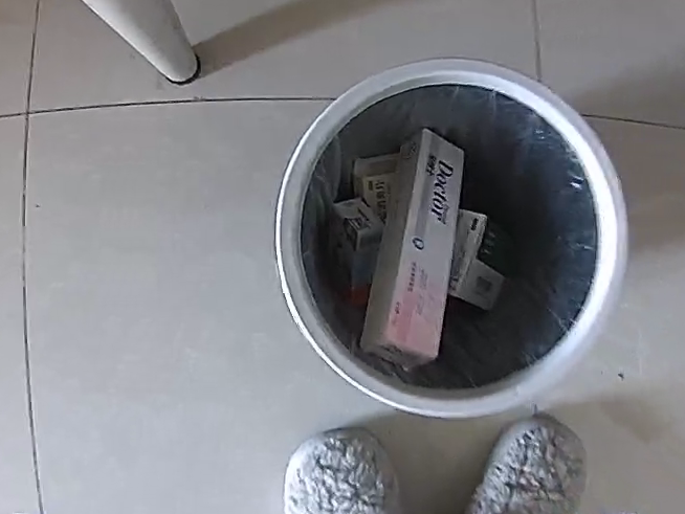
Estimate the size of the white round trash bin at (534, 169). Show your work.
Actual size ≈ 24.9 cm
Edge pixels: (451, 59), (451, 417)
Size in pixels = 417 - 59 = 358 px
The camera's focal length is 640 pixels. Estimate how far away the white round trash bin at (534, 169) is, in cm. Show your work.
Depth = focal length * actual size / size in pixels = 640 * 24.9 / 358 = 44.5 cm
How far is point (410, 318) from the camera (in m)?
0.456
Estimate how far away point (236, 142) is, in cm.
66.8
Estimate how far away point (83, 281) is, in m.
0.683
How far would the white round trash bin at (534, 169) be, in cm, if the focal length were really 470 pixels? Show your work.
Depth = focal length * actual size / size in pixels = 470 * 24.9 / 358 = 32.7 cm
